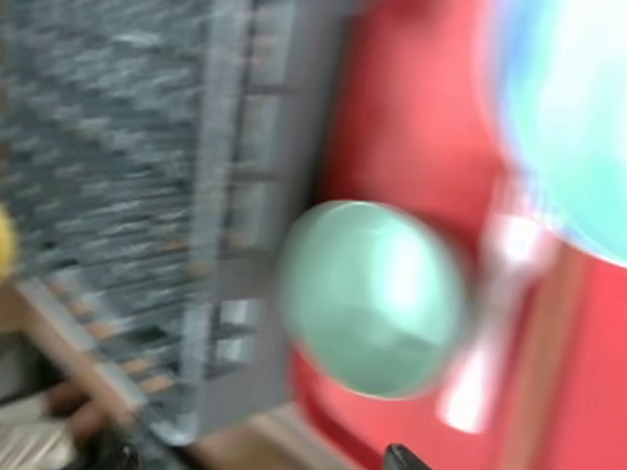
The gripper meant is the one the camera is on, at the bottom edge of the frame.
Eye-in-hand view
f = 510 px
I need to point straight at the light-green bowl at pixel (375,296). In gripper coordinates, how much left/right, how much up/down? 3.0 inches right, 3.2 inches down
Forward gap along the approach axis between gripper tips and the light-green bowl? 9.4 inches
